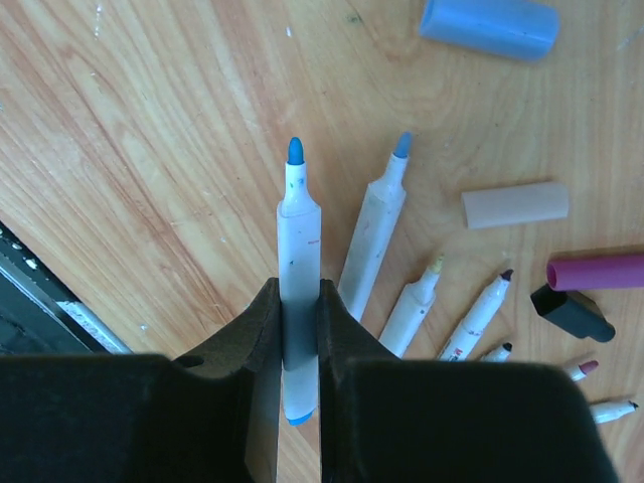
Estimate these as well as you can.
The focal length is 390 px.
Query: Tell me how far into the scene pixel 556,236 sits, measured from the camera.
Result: About 13.8 cm.
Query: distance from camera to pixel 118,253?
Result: About 16.2 cm.
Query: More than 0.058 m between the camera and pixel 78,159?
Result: Yes.
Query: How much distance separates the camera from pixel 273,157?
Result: About 12.8 cm.
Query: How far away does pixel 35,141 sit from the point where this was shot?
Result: About 13.2 cm.
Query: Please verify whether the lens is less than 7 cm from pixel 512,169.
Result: No.
